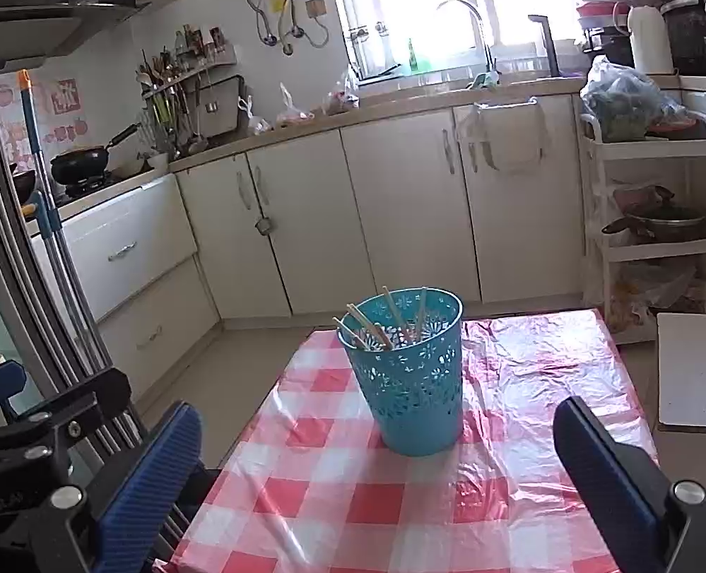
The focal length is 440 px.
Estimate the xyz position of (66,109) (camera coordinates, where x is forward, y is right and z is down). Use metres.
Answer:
(1.581, -1.350, -0.815)

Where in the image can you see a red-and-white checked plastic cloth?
[378, 525]

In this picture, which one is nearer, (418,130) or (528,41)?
(418,130)

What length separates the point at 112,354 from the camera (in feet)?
4.17

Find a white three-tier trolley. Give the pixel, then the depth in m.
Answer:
[647, 234], 0.957 m

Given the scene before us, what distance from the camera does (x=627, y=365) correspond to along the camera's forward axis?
1036 millimetres

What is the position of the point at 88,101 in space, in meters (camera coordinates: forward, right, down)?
(1.694, -1.300, -0.889)

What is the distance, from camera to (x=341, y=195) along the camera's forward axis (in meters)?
1.43

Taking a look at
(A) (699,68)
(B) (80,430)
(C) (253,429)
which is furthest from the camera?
(A) (699,68)

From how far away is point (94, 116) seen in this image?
1743 mm

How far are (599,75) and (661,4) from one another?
66.7cm

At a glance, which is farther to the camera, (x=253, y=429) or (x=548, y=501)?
(x=253, y=429)

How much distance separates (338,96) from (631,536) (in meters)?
1.70

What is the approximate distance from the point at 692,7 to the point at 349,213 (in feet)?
4.64

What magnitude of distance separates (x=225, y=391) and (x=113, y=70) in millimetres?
1703

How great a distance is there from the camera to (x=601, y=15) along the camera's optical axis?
1.07 m

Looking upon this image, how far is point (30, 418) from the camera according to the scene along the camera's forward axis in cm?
10.5

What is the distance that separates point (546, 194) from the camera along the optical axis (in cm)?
121.5

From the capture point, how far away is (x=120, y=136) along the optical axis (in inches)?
57.96
